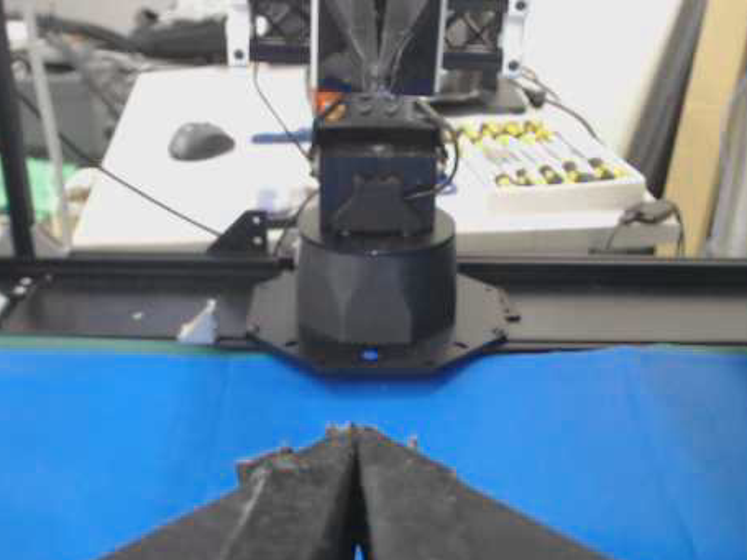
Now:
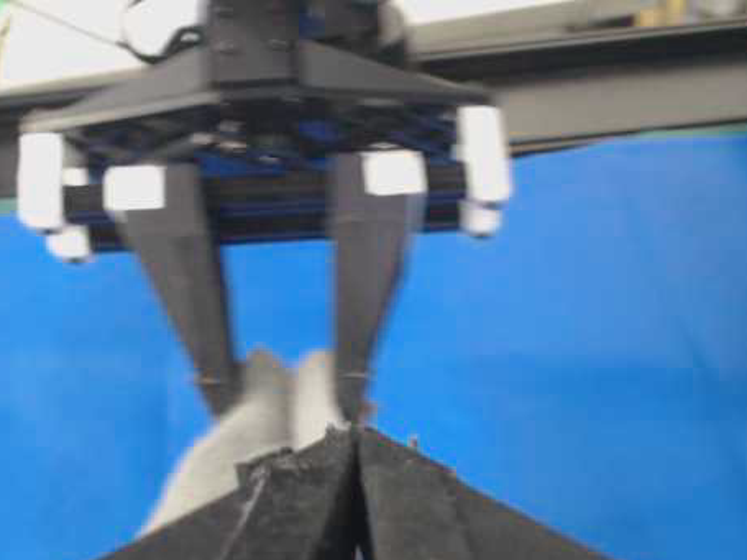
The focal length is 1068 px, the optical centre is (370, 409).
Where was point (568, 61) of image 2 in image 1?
[590, 278]
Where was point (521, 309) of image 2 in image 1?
[531, 482]
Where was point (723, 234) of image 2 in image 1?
[719, 438]
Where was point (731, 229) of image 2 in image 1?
[727, 434]
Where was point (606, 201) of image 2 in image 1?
[616, 398]
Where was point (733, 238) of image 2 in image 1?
[728, 443]
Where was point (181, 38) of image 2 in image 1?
[246, 220]
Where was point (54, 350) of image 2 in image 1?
[102, 471]
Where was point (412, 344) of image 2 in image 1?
hidden
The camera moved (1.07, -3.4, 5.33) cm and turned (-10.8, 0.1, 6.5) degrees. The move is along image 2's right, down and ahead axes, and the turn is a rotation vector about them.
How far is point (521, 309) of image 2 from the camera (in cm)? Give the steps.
In image 1: (531, 482)
Lens distortion: small
With the camera's turn undone = (531, 482) rotated by (10.8, -0.1, -6.5) degrees = (526, 262)
Parallax in y = 262 - 309 = -47 px
Pixels from centre = 262 - 409 = -147 px
Depth = (focal length * move down - pixels from centre * move ahead) / parallax = (1068 * (-3.4) - (-147) * 5.33) / (-47) = (-3631.2 - (-783.51)) / (-47) = -2847.69 / (-47) = 60.6 cm
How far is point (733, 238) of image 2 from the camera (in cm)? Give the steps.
In image 1: (728, 443)
Lens distortion: small
With the camera's turn undone = (728, 443) rotated by (10.8, -0.1, -6.5) degrees = (721, 199)
Parallax in y = 199 - 238 = -39 px
Pixels from centre = 199 - 409 = -210 px
Depth = (focal length * move down - pixels from centre * move ahead) / parallax = (1068 * (-3.4) - (-210) * 5.33) / (-39) = (-3631.2 - (-1119.3)) / (-39) = -2511.9 / (-39) = 64.4 cm
